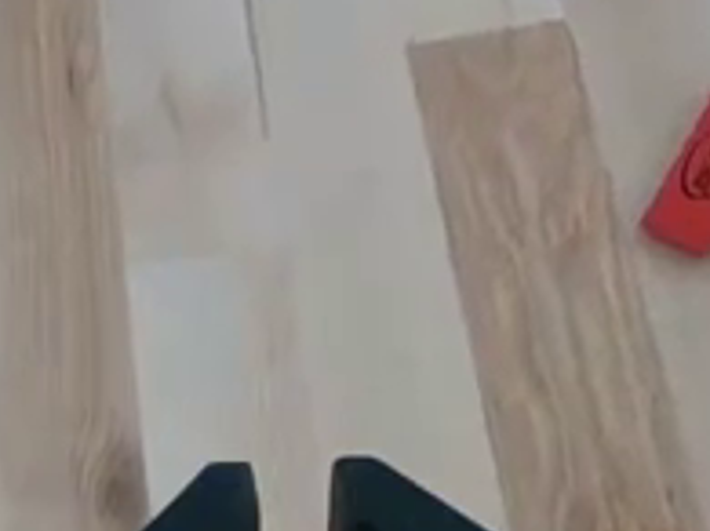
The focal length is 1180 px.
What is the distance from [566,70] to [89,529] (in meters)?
0.182

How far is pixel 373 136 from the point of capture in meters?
0.335

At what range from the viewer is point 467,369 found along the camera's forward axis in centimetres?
31.0

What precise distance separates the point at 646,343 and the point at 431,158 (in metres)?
0.075

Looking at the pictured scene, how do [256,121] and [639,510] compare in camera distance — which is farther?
[256,121]

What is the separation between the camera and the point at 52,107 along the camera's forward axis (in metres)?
0.338

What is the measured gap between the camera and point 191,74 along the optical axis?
1.125 ft

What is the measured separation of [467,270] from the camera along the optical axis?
320mm

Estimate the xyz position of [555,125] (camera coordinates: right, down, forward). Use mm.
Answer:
(54, -38, 337)

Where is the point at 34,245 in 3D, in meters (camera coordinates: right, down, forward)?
(-0.090, -0.006, 0.321)

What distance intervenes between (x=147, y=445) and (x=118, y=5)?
136 mm

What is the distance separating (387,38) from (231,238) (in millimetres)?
76

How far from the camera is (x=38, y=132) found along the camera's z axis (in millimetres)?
335

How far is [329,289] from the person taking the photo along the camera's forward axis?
0.318 metres

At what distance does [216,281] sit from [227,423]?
0.131 feet

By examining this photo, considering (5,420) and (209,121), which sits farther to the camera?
(209,121)

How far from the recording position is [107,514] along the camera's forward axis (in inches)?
11.53

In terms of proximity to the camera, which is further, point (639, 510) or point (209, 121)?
point (209, 121)

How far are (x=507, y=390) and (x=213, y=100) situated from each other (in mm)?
117

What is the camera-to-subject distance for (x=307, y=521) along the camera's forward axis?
0.293 metres

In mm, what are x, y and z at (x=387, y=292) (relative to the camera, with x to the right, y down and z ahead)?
(8, 7, 317)
